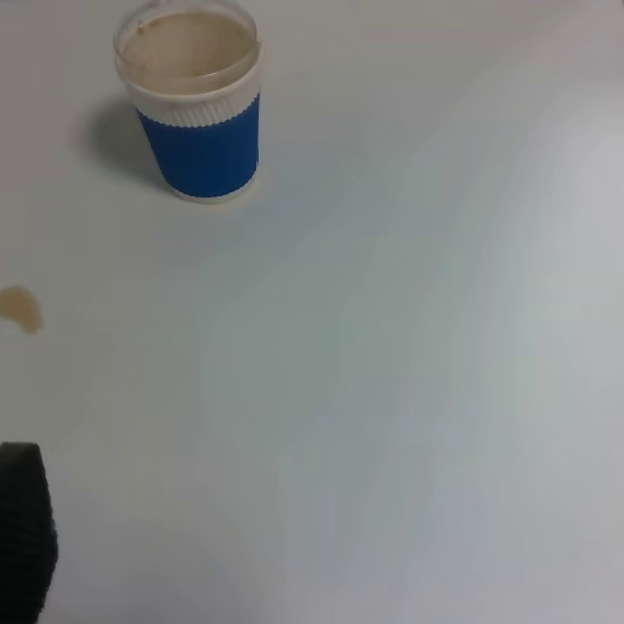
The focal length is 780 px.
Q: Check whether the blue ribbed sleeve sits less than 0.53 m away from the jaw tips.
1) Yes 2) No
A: 1) Yes
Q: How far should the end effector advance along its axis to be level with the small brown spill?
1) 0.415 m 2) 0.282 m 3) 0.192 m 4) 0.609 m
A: 2) 0.282 m
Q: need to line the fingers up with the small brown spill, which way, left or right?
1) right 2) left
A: 2) left
